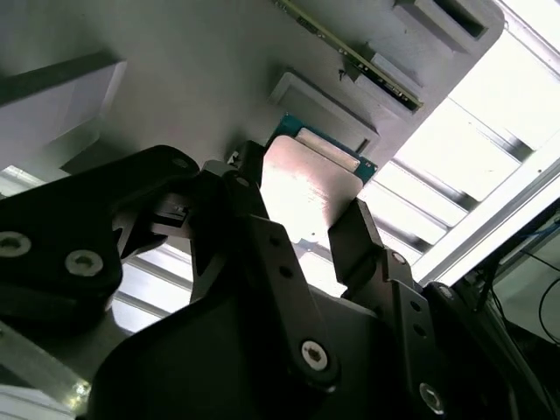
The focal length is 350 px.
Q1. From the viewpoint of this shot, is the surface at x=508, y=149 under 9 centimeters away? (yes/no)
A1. no

